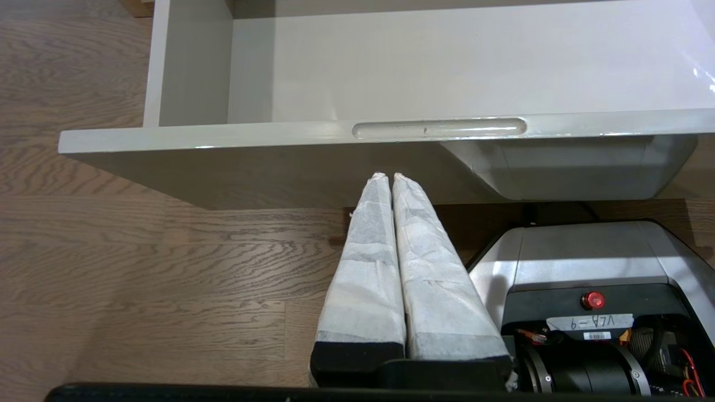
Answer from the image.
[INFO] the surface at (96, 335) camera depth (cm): 85.3
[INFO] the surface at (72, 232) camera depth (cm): 90.8
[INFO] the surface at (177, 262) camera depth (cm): 86.9
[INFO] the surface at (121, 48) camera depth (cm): 100.4
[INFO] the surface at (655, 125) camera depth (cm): 25.6
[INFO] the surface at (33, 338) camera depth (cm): 87.2
